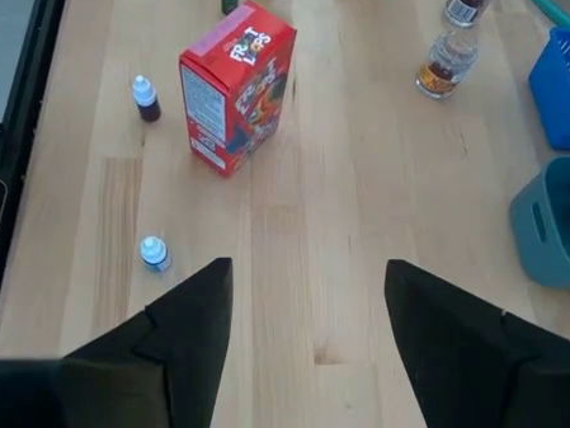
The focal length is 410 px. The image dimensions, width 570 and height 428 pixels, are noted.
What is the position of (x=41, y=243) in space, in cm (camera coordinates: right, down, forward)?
(-19.3, 2.3, 32.1)

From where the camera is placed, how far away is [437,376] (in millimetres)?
81

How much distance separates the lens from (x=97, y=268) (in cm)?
31.9

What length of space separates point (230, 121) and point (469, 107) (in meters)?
0.268

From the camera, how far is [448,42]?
1.222ft

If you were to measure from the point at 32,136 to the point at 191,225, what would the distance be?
16.8 cm

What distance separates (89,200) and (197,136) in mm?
106

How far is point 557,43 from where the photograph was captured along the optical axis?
388 mm

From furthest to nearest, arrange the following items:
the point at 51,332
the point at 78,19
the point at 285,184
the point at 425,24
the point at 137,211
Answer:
the point at 425,24 > the point at 78,19 > the point at 285,184 > the point at 137,211 > the point at 51,332

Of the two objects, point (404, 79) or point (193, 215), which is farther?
point (404, 79)

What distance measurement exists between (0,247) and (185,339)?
321 mm

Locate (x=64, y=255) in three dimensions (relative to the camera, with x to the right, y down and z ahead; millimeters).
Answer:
(-174, 33, 320)

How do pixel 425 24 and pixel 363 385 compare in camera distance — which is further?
pixel 425 24

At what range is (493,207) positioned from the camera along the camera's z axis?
1.250 feet

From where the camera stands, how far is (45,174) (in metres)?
0.343

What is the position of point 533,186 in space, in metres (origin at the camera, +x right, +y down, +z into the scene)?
(0.202, -0.023, 0.338)

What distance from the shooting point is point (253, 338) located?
0.314 m

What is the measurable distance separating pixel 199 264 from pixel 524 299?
273 mm

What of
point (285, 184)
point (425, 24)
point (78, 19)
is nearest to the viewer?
point (285, 184)

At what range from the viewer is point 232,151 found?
323 mm

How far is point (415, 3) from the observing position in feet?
1.537

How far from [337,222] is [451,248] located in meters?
0.102
